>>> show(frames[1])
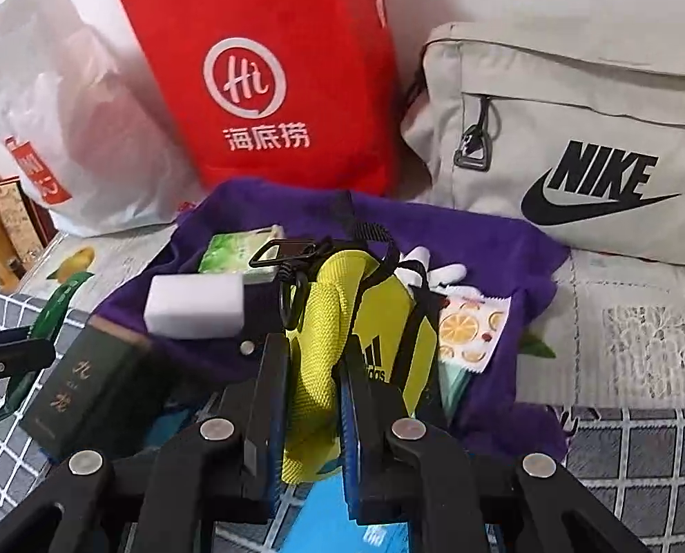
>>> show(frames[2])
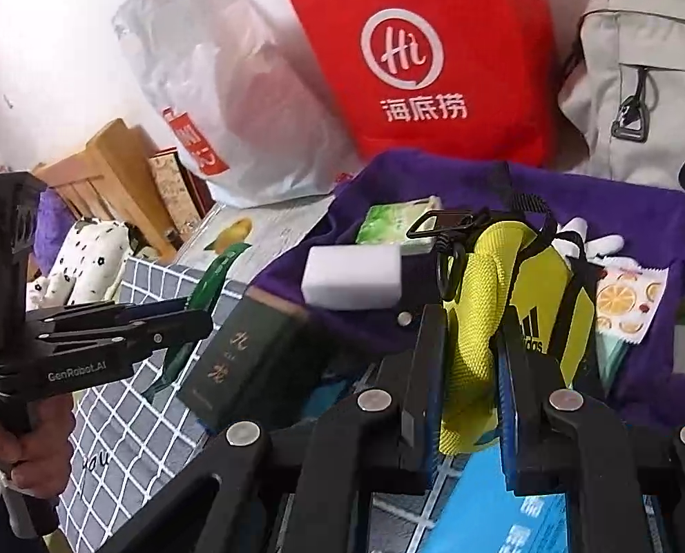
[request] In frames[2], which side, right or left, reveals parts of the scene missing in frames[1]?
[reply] left
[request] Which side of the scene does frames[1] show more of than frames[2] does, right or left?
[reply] right
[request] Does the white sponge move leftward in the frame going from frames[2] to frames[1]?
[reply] yes
